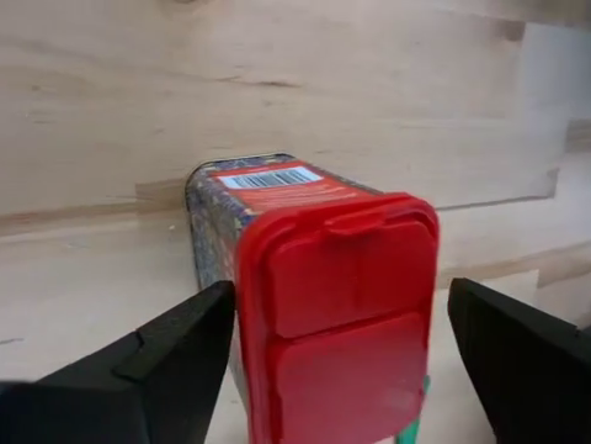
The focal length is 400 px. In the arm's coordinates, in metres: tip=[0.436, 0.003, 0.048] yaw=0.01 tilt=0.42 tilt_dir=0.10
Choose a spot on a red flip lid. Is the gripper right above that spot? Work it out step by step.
Red flip lid: pixel (328, 296)
Going straight down, the gripper lands at: (343, 295)
Error right in the picture ≈ -0.016 m
Error up in the picture ≈ 0.013 m
Picture right, in the arm's axes = (cos(yaw), sin(yaw)) = (cos(0.01), sin(0.01)) = (1.000, 0.010)
Picture up, in the arm's axes = (-sin(yaw), cos(yaw)) = (-0.010, 1.000)
Move = error right · picture right + error up · picture up = -0.016 · (1.000, 0.010) + 0.013 · (-0.010, 1.000) = (-0.016, 0.013) m
New position = tip + move = (0.436, 0.003) + (-0.016, 0.013) = (0.420, 0.016) m
Length of the move = √((-0.016)² + 0.013²) = 0.021 m
Lined up (within 0.02 m)? 0.021 ≥ 0.02, so no
